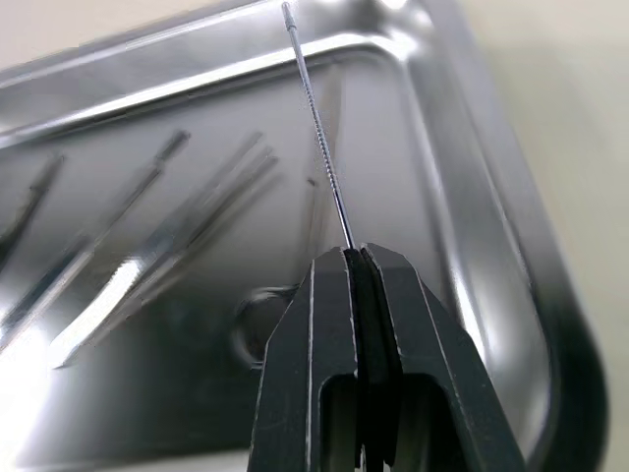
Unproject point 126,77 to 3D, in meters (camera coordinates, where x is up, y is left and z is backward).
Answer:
(0.078, 0.095, -0.192)

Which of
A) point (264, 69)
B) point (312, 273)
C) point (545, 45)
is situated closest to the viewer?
point (312, 273)

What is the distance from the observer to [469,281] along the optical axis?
0.123 metres

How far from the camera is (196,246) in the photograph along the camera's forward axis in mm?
157

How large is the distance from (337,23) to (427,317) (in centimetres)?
15.7

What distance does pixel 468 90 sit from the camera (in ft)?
0.473

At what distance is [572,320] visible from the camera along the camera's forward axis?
0.327 feet

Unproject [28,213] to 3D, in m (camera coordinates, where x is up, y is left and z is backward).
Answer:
(0.010, 0.147, -0.195)

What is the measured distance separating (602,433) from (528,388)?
0.68 inches

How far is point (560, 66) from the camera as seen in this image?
15.1 cm

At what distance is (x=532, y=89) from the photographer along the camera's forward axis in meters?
0.142

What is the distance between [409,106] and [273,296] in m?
0.098

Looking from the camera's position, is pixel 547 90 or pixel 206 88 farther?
pixel 206 88

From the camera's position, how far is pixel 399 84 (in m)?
0.172

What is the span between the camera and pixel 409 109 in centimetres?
16.4

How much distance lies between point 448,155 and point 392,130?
2.8cm

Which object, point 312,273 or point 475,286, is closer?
point 312,273

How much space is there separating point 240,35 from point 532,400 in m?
0.184

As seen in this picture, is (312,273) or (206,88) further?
(206,88)

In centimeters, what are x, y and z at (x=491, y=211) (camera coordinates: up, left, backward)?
(0.7, -5.7, -12.2)

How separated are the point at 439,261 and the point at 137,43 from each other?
17.0 centimetres

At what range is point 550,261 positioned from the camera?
0.350 feet

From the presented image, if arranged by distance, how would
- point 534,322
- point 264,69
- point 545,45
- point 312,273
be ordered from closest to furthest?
point 312,273, point 534,322, point 545,45, point 264,69
